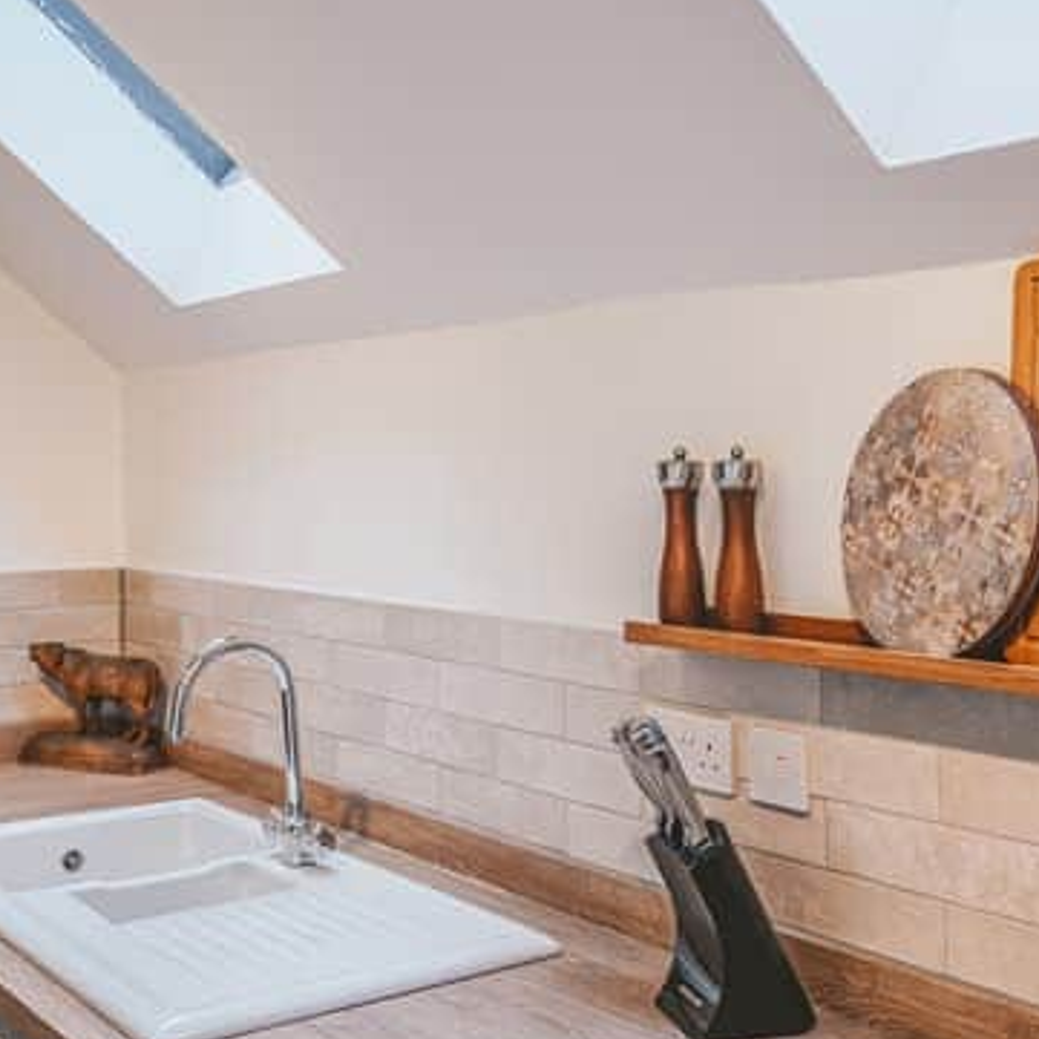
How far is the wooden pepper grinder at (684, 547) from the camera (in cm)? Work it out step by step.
Opposite edges: (680, 445), (682, 625)
Real size ≈ 21.0 cm
Size in the image = √((682 − 680)² + (625 − 445)²) = 180 px
Focal length ≈ 1440 px
Depth = focal length × real size / size in the image = 1440 × 21.0 / 180 = 168.0 cm
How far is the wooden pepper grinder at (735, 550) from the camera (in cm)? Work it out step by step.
Opposite edges: (738, 444), (739, 631)
Real size ≈ 21.0 cm
Size in the image = √((739 − 738)² + (631 − 444)²) = 187 px
Depth = focal length × real size / size in the image = 1440 × 21.0 / 187 = 161.7 cm
